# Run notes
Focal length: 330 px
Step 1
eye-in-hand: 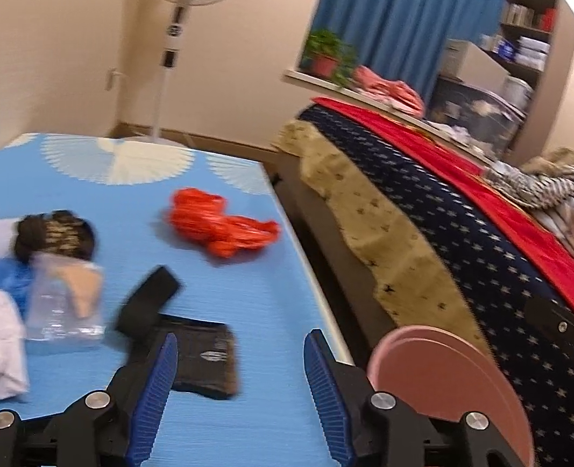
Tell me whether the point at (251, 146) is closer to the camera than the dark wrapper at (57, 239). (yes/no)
no

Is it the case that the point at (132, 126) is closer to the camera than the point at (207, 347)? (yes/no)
no

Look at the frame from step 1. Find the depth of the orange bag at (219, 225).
~13.3 inches

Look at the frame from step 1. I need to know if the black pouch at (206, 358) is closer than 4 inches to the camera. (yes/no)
no

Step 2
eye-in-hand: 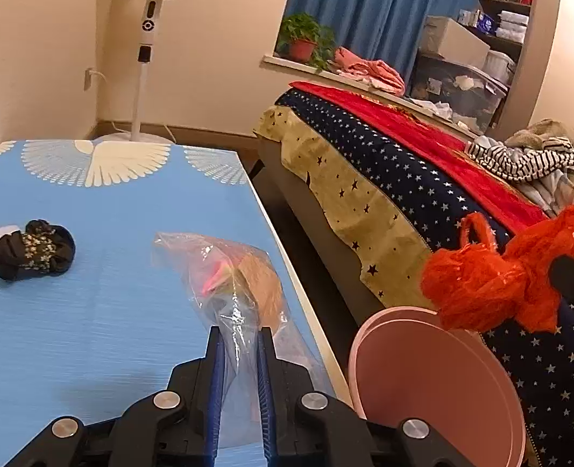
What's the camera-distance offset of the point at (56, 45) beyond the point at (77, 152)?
~5.7 inches

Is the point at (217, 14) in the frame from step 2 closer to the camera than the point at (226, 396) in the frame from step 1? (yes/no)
no

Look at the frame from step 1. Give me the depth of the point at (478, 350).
~14.4 inches

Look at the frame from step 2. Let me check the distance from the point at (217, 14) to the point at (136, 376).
~59.7 inches

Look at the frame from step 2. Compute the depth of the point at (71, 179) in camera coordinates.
~15.6 inches

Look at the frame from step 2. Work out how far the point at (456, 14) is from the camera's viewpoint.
~83.3 inches

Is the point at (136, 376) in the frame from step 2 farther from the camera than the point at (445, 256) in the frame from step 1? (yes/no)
no

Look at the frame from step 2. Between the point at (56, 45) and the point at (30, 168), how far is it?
~19.3 inches

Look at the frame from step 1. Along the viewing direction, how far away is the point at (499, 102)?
~73.6 inches

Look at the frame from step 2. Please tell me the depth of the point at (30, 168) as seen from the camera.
~15.2 inches

